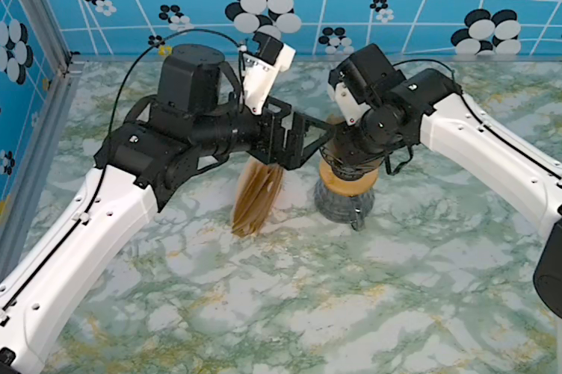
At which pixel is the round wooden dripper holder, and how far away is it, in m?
(348, 188), 0.904 m
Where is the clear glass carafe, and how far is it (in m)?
(354, 210), 0.901 m
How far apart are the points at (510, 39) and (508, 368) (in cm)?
69.7
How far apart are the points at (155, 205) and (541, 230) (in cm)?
37.5
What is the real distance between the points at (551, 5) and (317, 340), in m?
0.828
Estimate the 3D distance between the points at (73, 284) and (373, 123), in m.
0.414
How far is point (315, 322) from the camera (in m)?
0.867
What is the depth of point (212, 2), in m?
1.172
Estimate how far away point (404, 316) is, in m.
0.875
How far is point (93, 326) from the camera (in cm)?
86.3
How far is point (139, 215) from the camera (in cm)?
51.4
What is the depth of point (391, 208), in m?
0.995
